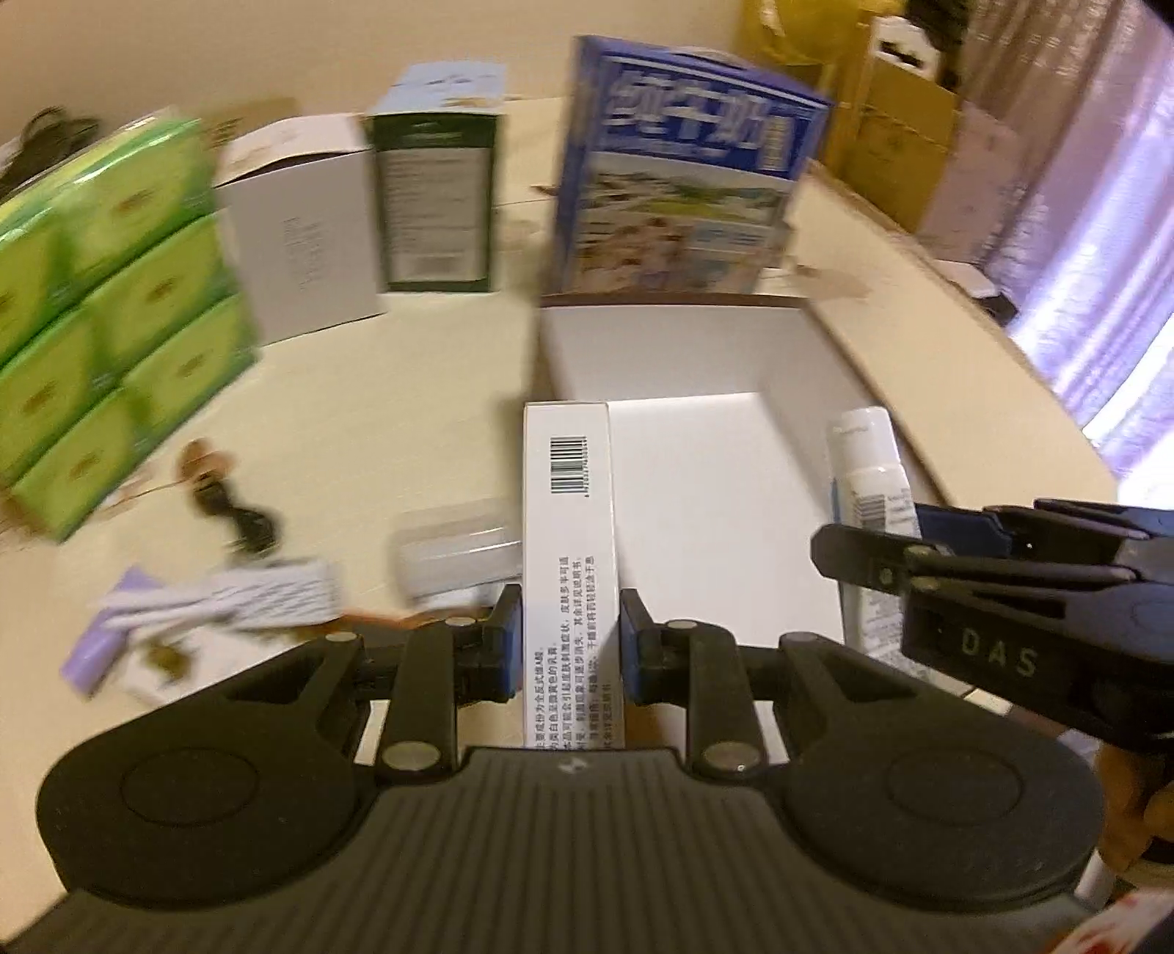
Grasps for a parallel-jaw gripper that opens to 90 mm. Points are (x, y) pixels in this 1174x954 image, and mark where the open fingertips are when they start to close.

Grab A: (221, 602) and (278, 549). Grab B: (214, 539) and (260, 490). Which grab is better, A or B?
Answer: B

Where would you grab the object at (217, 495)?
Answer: [[221, 534], [253, 497]]

